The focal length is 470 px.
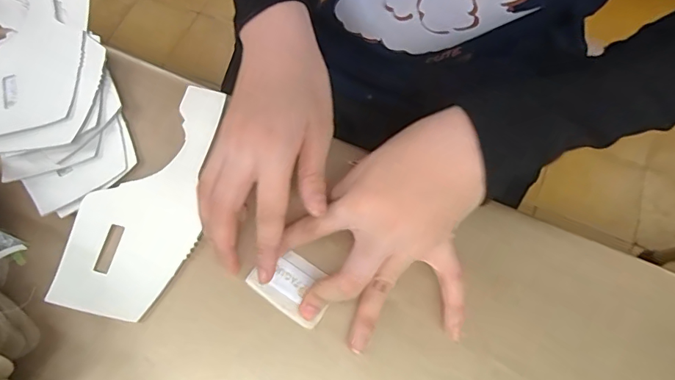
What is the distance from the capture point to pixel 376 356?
308 millimetres

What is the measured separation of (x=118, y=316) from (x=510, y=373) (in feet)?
0.813

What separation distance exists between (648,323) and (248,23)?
314mm

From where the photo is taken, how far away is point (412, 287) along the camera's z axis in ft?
1.061

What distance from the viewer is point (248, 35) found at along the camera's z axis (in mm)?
305

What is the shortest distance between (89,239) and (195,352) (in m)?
0.110

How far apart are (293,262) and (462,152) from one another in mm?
132

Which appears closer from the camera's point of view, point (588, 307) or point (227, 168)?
point (227, 168)

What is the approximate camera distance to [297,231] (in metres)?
0.315

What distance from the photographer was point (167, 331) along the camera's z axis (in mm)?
300

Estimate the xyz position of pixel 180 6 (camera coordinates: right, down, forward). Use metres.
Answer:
(-0.483, -0.561, 1.334)

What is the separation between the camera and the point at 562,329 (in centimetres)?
32.6

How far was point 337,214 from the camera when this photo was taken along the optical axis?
0.307 metres

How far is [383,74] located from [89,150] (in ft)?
0.844

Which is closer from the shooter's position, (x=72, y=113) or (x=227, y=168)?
(x=227, y=168)

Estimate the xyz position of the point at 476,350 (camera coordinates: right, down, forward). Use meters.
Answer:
(0.082, 0.097, 0.314)

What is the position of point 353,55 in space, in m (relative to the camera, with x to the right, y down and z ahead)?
(0.013, -0.122, 0.419)

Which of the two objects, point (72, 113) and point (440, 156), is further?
point (72, 113)

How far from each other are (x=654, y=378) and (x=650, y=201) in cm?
93.9

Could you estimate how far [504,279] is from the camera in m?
0.328

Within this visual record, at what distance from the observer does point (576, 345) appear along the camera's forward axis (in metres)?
0.323
